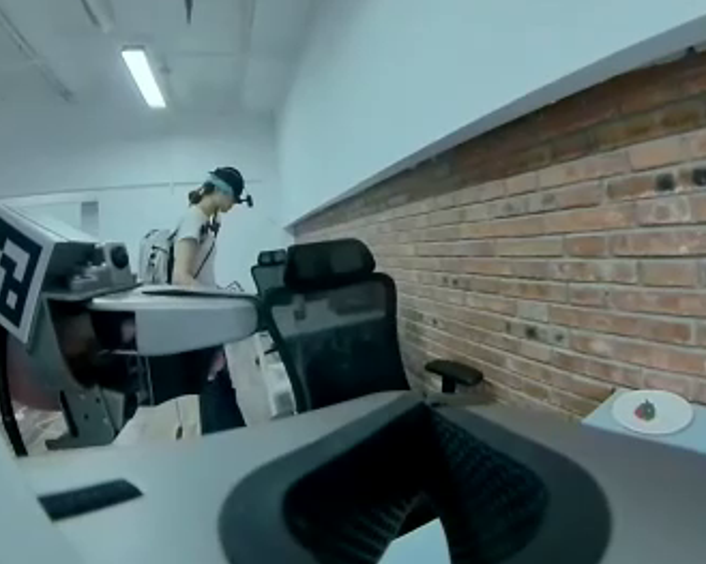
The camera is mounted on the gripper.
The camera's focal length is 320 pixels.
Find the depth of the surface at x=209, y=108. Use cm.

I'd estimate 387.5 cm.

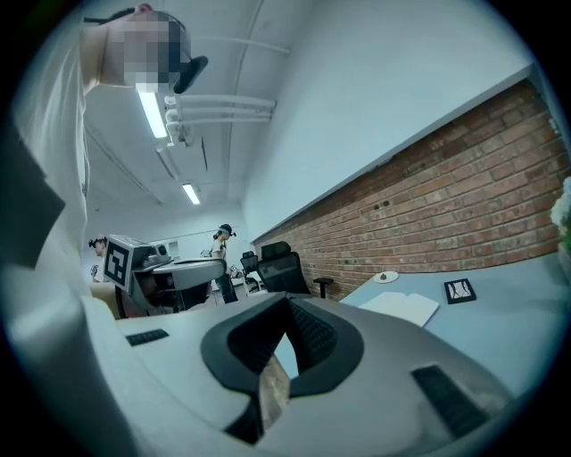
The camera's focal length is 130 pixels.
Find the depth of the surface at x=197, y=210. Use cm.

I'd estimate 405.4 cm.

